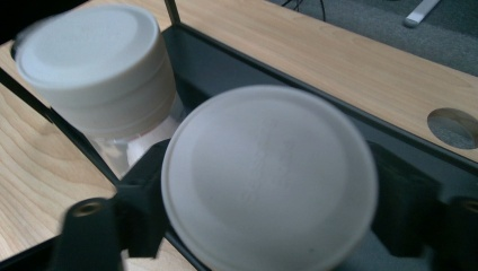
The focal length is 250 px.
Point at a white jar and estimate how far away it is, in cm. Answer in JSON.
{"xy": [94, 64], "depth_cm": 9.3}
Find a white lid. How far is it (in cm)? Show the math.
Pixel: (270, 175)
Edge pixels: (162, 176), (375, 179)
Apparent size = √((375 - 162)² + (179 - 176)²) = 213 px
Real size ≈ 5.9 cm
Distance from the camera = focal length × real size / apparent size = 250 × 5.9 / 213 = 6.9 cm
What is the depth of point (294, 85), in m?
0.272
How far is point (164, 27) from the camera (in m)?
0.372
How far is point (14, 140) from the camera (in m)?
0.270
